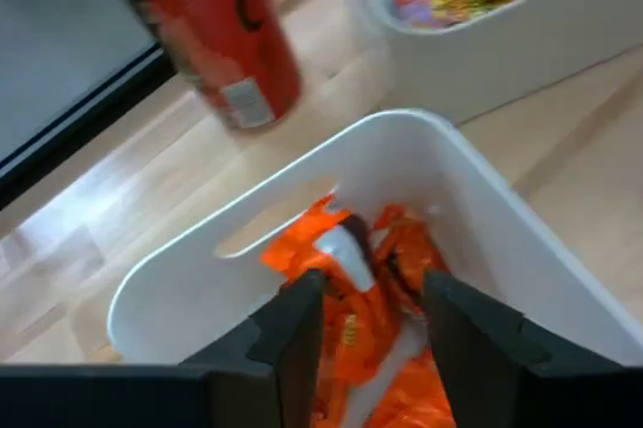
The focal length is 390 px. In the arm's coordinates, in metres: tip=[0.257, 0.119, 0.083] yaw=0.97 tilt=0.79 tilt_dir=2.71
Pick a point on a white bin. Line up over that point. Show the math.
White bin: at (514, 257)
Going straight down, the gripper lands at: (386, 317)
Error right in the picture ≈ 0.048 m
Error up in the picture ≈ 0.017 m
Picture right, in the arm's axes = (cos(yaw), sin(yaw)) = (cos(0.97), sin(0.97)) = (0.565, 0.825)
Picture up, in the arm's axes = (-sin(yaw), cos(yaw)) = (-0.825, 0.565)
Move = error right × picture right + error up × picture up = 0.048 × (0.565, 0.825) + 0.017 × (-0.825, 0.565) = (0.013, 0.049) m
Target = tip + move = (0.257, 0.119) + (0.013, 0.049) = (0.270, 0.168) m
Distance to move = √(0.013² + 0.049²) = 0.051 m
Already lined up (within 0.02 m)? 0.051 ≥ 0.02, so no
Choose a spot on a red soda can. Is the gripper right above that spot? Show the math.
Red soda can: at (226, 54)
Going straight down, the gripper lands at: (386, 317)
Error right in the picture ≈ -0.070 m
Error up in the picture ≈ 0.124 m
Picture right, in the arm's axes = (cos(yaw), sin(yaw)) = (cos(0.97), sin(0.97)) = (0.565, 0.825)
Picture up, in the arm's axes = (-sin(yaw), cos(yaw)) = (-0.825, 0.565)
Move = error right × picture right + error up × picture up = -0.070 × (0.565, 0.825) + 0.124 × (-0.825, 0.565) = (-0.142, 0.012) m
Target = tip + move = (0.257, 0.119) + (-0.142, 0.012) = (0.115, 0.131) m
Distance to move = √((-0.142)² + 0.012²) = 0.143 m
Lined up (within 0.02 m)? 0.143 ≥ 0.02, so no
